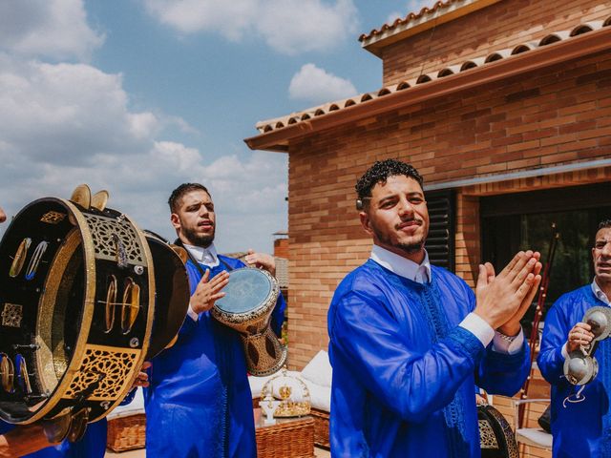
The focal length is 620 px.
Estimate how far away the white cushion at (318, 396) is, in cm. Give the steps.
Edges: (305, 380), (329, 412)
True size ≈ 39.1 cm
Size in the image = √((329 − 305)² + (412 − 380)²) = 40 px
Distance from the camera = focal length × true size / size in the image = 620 × 39.1 / 40 = 606.0 cm
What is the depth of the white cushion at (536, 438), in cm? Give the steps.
Edges: (515, 432), (552, 441)
True size ≈ 28.1 cm
Size in the image = √((552 − 515)² + (441 − 432)²) = 38 px
Distance from the camera = focal length × true size / size in the image = 620 × 28.1 / 38 = 458.5 cm
